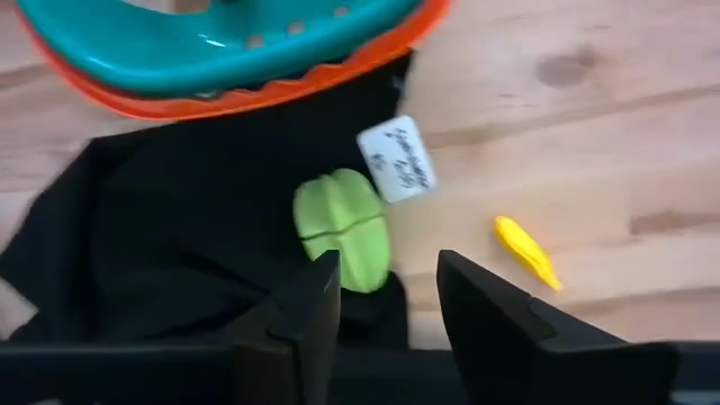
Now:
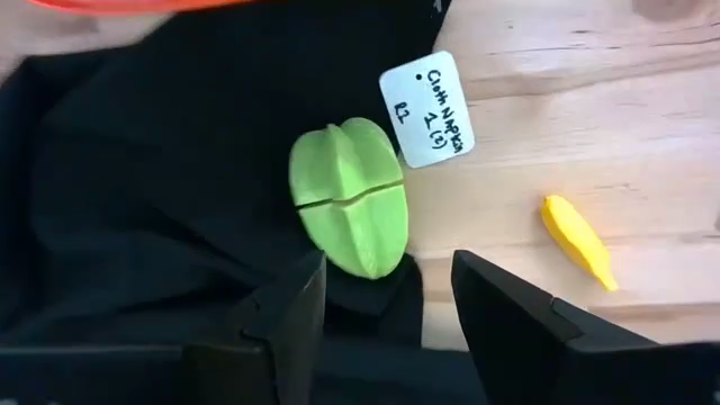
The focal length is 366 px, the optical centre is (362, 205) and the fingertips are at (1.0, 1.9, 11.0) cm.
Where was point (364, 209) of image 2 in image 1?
[353, 238]
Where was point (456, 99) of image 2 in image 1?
[419, 149]
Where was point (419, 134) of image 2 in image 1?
[392, 177]
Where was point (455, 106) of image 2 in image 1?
[418, 154]
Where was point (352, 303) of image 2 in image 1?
[352, 314]
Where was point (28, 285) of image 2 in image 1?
[86, 318]
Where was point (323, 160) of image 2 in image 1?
[320, 202]
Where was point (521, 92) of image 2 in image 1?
[465, 141]
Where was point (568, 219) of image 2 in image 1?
[515, 235]
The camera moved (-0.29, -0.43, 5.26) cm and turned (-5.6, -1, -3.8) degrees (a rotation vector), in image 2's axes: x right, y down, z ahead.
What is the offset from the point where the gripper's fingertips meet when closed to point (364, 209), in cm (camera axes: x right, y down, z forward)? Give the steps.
In image 1: (353, 238)
Lens distortion: small
With the camera's turn undone = (353, 238) rotated by (5.6, 1, 3.8) degrees = (358, 202)
Disparity in y = 202 − 209 = -7 px, too small to triangulate
Estimated depth ≈ 15.7 cm
Right of the camera = (x − centre x) × depth ÷ focal length = (364 − 362) × 15.7 ÷ 366 = 0.1 cm
Down from the camera = (y − centre y) × depth ÷ focal length = (209 − 205) × 15.7 ÷ 366 = 0.2 cm
Offset = (right, down, depth) − fingertips = (0.1, 0.2, 15.7) − (1.0, 1.9, 11.0) = (-0.9, -1.7, 4.7) cm
Between the fingers? no
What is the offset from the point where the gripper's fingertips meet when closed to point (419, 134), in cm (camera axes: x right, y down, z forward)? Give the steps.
In image 1: (392, 177)
Lens distortion: small
With the camera's turn undone = (392, 177) rotated by (5.6, 1, 3.8) degrees = (402, 143)
Disparity in x = 402 − 419 = -17 px
Pixels from centre = 402 − 362 = 40 px
Depth = (focal length × move right − pixels from centre × move ahead) ÷ disparity = (366 × (-0.29) − 40 × 5.26) ÷ (-17) = (-106.14 − 210.4) ÷ (-17) = -316.54 ÷ (-17) = 18.6 cm
Right of the camera = (x − centre x) × depth ÷ focal length = (419 − 362) × 18.6 ÷ 366 = 2.9 cm
Down from the camera = (y − centre y) × depth ÷ focal length = (134 − 205) × 18.6 ÷ 366 = -3.6 cm
Offset = (right, down, depth) − fingertips = (2.9, -3.6, 18.6) − (1.0, 1.9, 11.0) = (1.9, -5.5, 7.6) cm
Between the fingers? no
